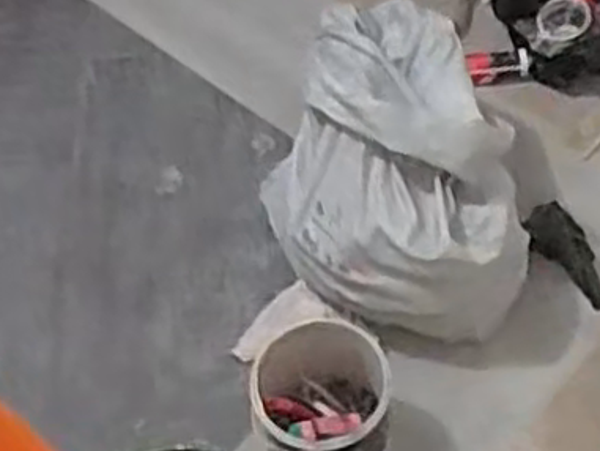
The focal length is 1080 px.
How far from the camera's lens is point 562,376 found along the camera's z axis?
1.522m

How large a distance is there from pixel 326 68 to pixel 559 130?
49.5cm

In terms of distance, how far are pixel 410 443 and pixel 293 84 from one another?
805 mm

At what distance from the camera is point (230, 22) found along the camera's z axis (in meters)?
1.970

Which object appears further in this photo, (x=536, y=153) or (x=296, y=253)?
(x=536, y=153)

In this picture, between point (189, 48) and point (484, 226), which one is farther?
point (189, 48)

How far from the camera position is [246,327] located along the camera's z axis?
1.628m

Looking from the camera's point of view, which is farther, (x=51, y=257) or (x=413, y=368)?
(x=51, y=257)

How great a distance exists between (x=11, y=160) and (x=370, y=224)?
658mm

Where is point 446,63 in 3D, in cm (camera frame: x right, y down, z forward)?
(21.3, -23.6, 156.3)

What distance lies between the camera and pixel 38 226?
5.745 feet

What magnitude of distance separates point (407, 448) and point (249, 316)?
0.308m

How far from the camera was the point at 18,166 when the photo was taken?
1.750 m

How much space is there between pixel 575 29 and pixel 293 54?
1.739ft

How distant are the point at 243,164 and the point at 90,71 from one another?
0.304 m

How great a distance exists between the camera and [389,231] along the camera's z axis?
141.6 cm

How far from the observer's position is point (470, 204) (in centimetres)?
144.6

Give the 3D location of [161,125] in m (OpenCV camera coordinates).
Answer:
(-0.226, -0.164, 1.752)

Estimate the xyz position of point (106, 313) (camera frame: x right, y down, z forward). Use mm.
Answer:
(-310, 139, 1730)

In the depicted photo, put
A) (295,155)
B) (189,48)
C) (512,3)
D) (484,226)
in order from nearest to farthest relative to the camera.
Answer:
1. (484,226)
2. (295,155)
3. (512,3)
4. (189,48)

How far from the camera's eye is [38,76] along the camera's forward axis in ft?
5.840

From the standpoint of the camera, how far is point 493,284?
4.792 ft

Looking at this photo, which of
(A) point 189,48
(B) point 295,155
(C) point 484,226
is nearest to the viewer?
(C) point 484,226
